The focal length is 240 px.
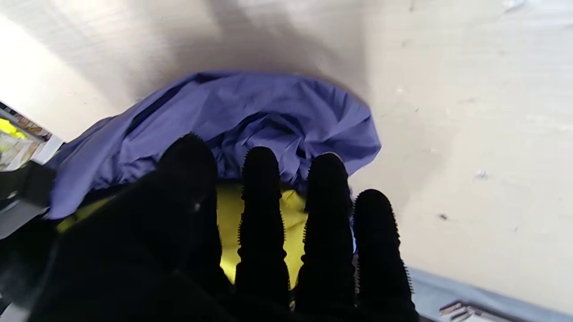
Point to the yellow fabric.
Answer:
(230, 223)

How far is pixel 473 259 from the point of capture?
0.333 meters

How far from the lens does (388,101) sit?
16.8cm

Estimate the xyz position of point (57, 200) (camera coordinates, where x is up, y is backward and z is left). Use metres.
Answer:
(-0.024, -0.168, 0.153)

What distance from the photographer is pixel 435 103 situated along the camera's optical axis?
15.5 cm

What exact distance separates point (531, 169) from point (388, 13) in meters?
0.152

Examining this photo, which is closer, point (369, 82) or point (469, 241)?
point (369, 82)

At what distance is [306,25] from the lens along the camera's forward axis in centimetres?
14.7

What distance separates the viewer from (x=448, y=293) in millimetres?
435

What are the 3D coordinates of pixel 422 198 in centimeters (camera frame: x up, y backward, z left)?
(-3.4, -25.4, -15.2)

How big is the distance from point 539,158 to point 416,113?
0.084 metres

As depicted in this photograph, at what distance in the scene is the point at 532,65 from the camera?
11.7 cm

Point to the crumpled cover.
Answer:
[269,112]

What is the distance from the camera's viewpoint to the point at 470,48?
0.399 feet

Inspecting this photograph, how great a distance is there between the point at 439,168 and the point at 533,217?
9.7 cm

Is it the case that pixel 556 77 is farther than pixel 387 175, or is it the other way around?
pixel 387 175

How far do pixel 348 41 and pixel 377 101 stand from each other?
0.159 ft

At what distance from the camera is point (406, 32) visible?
12.7cm

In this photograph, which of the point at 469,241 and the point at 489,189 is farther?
the point at 469,241
